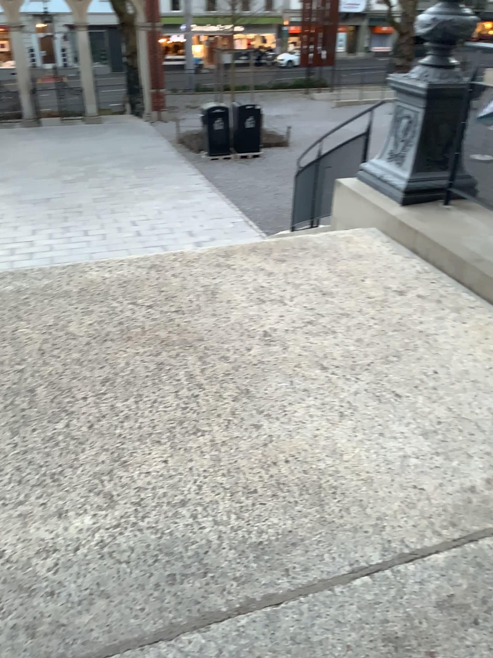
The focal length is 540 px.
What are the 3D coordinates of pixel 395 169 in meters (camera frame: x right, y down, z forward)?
(1.08, -1.10, 3.92)

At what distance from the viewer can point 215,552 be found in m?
1.58

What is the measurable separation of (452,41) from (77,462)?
344cm

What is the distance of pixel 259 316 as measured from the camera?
279 centimetres

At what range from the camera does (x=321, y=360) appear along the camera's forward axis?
2.45 m

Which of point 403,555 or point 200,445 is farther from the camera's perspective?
point 200,445

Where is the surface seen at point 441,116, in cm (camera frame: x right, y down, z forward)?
(130, -137, 359)

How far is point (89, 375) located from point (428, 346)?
1551 millimetres

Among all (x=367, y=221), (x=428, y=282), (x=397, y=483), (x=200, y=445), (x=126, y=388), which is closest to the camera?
(x=397, y=483)

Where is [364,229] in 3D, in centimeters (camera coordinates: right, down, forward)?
(86, -67, 393)

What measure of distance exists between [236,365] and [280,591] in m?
1.08

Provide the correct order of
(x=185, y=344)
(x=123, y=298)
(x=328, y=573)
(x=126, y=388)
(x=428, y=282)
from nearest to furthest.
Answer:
(x=328, y=573), (x=126, y=388), (x=185, y=344), (x=123, y=298), (x=428, y=282)

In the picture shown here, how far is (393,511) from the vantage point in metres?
1.72

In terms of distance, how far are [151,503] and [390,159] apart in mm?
3219

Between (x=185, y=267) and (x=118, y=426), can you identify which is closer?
(x=118, y=426)

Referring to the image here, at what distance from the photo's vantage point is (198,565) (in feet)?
5.07

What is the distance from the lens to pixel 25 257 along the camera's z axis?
3.46 metres

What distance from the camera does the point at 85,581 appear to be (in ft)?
4.92

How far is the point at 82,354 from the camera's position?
2465 millimetres

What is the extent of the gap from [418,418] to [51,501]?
1.36 meters

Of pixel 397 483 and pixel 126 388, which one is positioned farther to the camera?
pixel 126 388

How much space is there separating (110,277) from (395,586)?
2.30 m

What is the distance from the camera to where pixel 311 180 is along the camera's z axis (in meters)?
4.41
